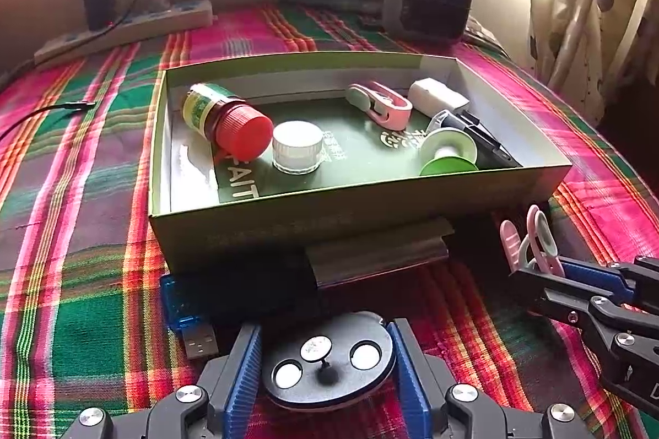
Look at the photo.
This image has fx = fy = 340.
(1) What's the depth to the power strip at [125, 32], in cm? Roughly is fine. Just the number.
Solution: 32
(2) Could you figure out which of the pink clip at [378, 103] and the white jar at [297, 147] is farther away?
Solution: pink clip
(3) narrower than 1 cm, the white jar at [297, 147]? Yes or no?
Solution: No.
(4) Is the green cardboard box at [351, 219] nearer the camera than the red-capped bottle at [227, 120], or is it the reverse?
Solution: green cardboard box
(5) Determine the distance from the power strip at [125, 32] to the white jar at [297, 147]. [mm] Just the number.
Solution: 354
